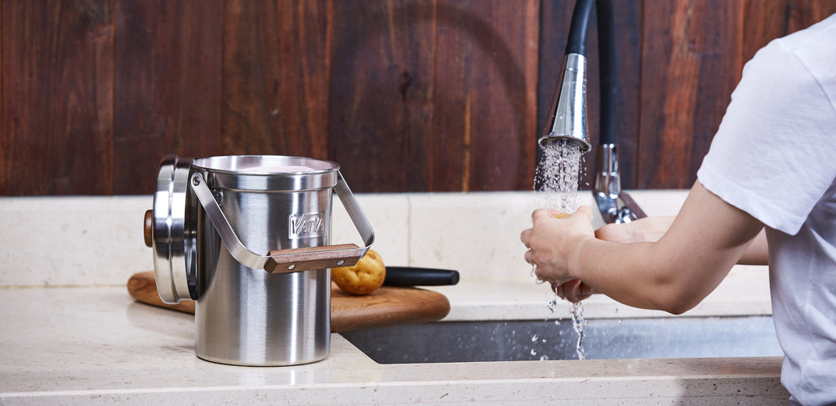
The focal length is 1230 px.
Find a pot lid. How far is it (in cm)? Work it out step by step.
Location: (175, 231)
Opposite edges: (171, 155), (175, 303)
Apparent span = sqrt((175 - 171)^2 + (303 - 155)^2) = 148 px
Physical span: about 17.4 cm
Depth = focal length * physical span / apparent span = 1230 * 17.4 / 148 = 144.6 cm
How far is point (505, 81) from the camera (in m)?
2.116
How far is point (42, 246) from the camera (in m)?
1.922
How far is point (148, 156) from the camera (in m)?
1.997
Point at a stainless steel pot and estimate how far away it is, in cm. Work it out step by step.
Location: (252, 252)
Opposite edges: (217, 157), (292, 364)
Apparent span = sqrt((292 - 217)^2 + (364 - 157)^2) = 220 px
Physical span: about 25.8 cm
Depth = focal length * physical span / apparent span = 1230 * 25.8 / 220 = 144.2 cm
